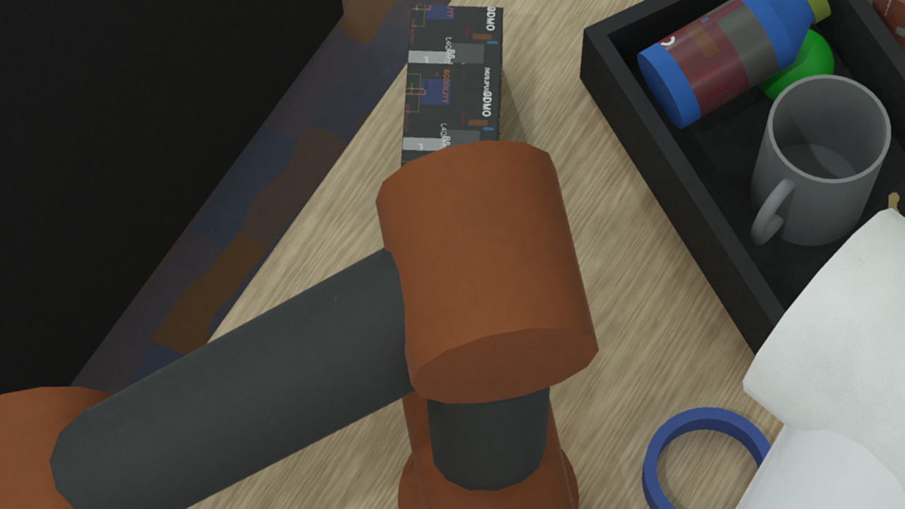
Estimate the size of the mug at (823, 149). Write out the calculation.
Physical span ≈ 13.3 cm
Edges: (797, 244), (843, 77)
Span in pixels = √((843 − 797)² + (244 − 77)²) = 173 px
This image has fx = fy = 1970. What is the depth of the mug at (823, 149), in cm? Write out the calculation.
Distance from the camera = focal length × physical span / span in pixels = 1970 × 13.3 / 173 = 151.5 cm
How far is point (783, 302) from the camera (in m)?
1.460
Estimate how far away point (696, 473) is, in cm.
141.0
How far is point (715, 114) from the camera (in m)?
1.525
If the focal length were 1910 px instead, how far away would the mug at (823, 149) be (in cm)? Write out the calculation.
Distance from the camera = focal length × physical span / span in pixels = 1910 × 13.3 / 173 = 146.8 cm
